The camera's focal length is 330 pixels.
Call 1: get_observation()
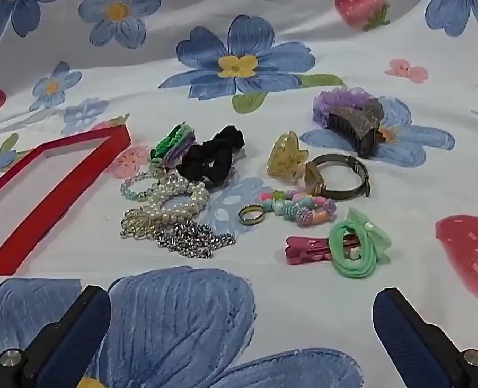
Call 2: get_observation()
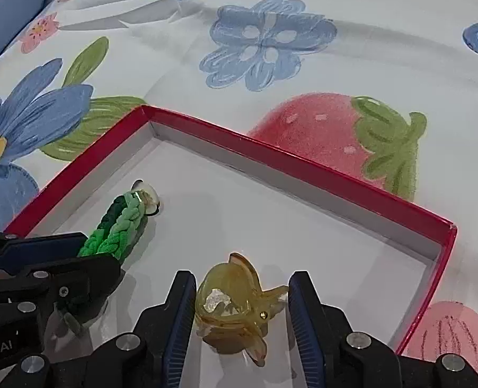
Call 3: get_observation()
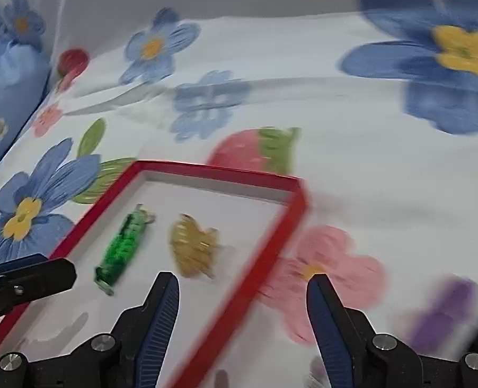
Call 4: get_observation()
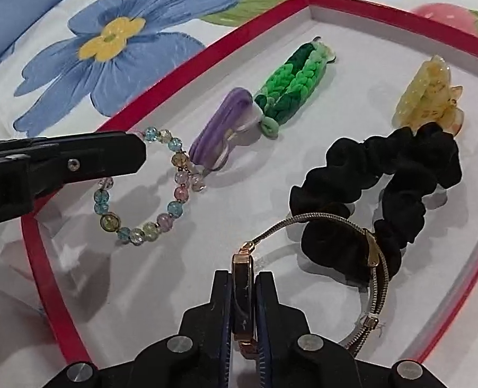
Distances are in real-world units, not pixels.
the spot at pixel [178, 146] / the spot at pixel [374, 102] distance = 12.6 centimetres
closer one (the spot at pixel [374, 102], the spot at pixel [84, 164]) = The spot at pixel [84, 164]
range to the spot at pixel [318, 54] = 20.4 centimetres
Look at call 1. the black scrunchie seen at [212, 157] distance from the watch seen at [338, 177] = 13.2 centimetres
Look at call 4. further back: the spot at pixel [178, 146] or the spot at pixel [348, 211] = The spot at pixel [178, 146]
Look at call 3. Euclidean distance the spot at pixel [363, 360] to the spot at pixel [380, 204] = 16.4 centimetres
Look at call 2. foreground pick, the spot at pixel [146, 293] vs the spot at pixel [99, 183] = The spot at pixel [146, 293]
